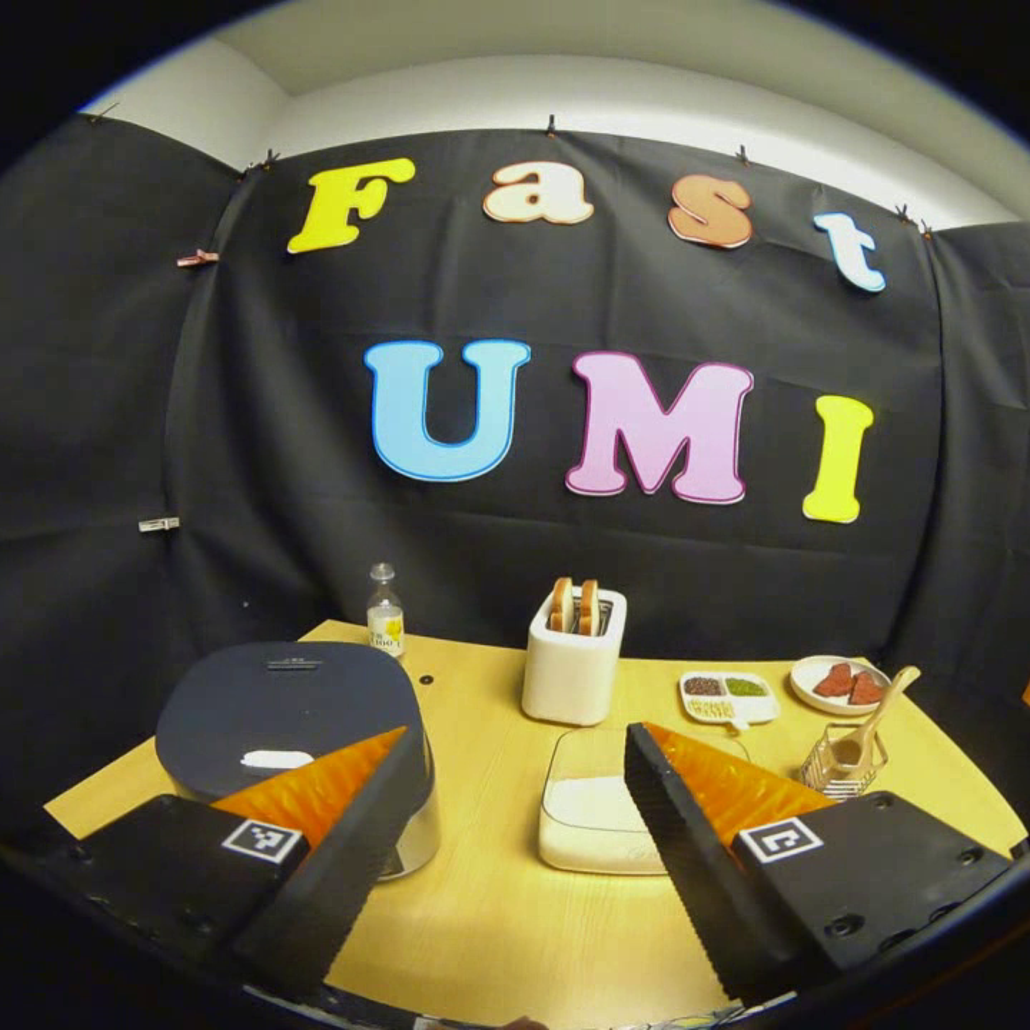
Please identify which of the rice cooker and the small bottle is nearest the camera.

the rice cooker

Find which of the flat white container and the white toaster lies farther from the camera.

the white toaster

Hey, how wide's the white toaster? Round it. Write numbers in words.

twelve centimetres

